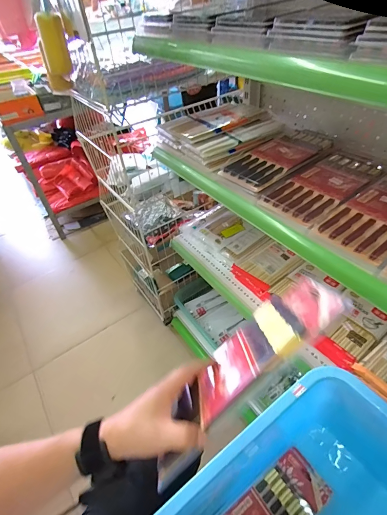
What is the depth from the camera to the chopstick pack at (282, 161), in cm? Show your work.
Edges: (218, 174), (332, 141)
Physical span parallel to the image plane ≈ 25.1 cm
Span in pixels = sqrt((332 - 218)^2 + (174 - 141)^2) = 119 px
Focal length ≈ 290 px
Distance from the camera = focal length * physical span / span in pixels = 290 * 25.1 / 119 = 61.2 cm
